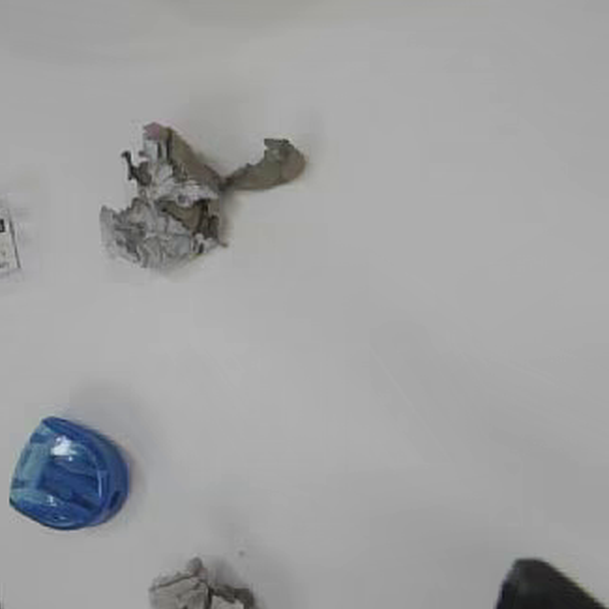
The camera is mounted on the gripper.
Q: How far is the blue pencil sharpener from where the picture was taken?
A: 0.331 m
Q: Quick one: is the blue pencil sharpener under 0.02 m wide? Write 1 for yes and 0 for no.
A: 0
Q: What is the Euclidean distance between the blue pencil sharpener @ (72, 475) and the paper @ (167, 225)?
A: 0.097 m
